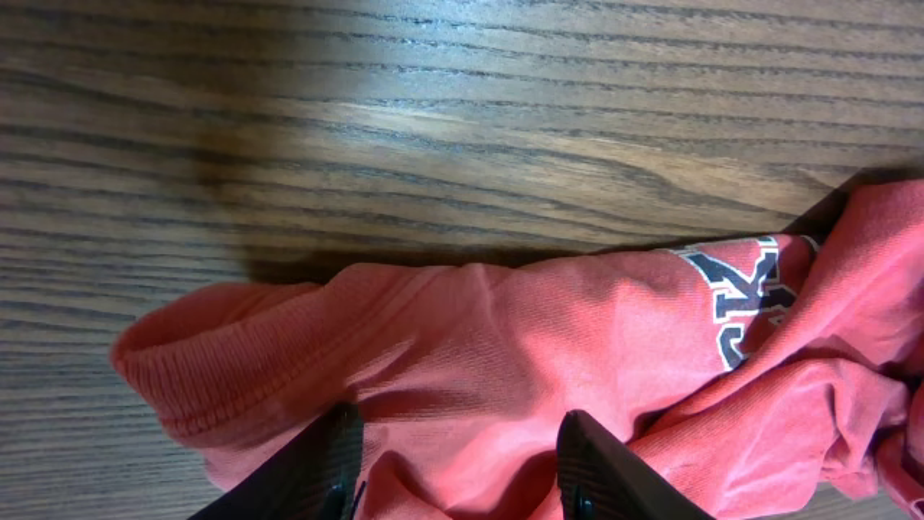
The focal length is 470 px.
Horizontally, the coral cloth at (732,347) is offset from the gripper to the right.
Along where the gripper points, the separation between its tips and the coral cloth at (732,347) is five centimetres.
